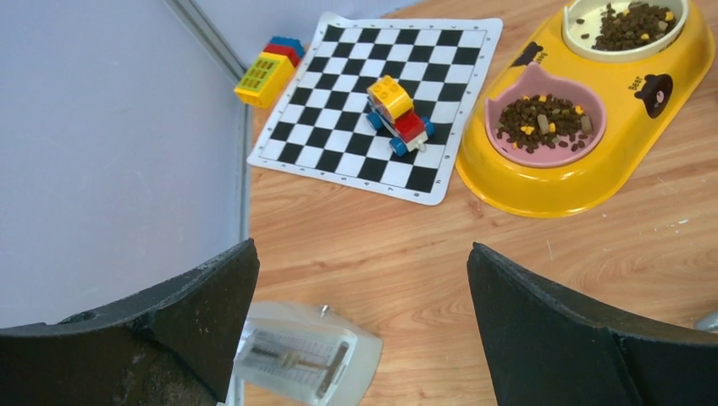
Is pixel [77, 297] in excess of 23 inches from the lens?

Nope.

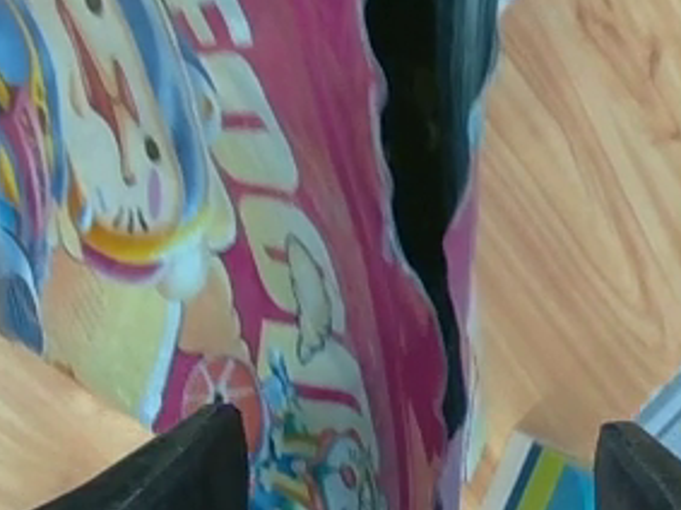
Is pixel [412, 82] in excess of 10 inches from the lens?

Nope.

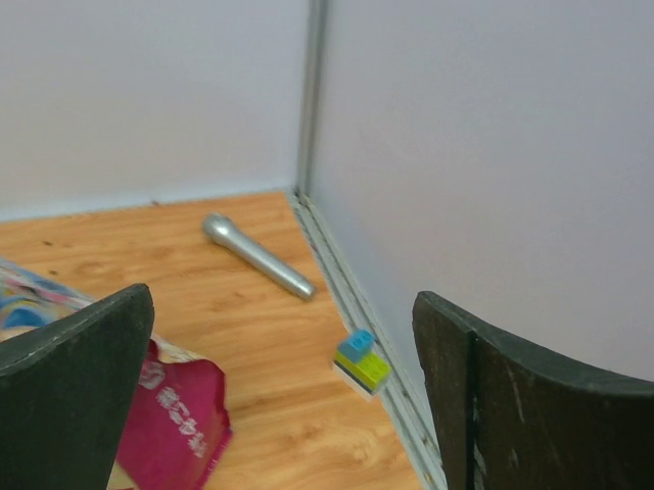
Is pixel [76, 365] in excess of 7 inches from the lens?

Nope.

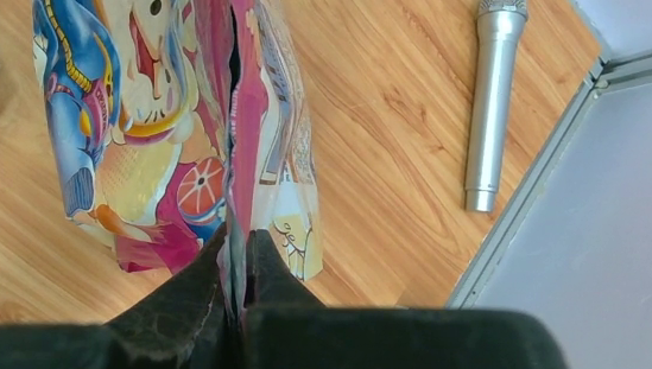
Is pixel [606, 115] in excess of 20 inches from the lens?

Yep.

